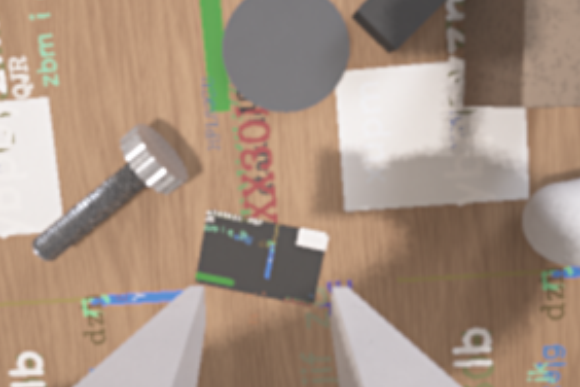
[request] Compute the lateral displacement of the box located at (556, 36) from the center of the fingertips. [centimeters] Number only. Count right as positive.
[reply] 14.0
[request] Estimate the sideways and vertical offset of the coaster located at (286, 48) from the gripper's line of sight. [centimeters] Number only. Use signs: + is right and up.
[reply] [1.2, 5.5]
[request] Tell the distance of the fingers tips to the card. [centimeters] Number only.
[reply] 18.2
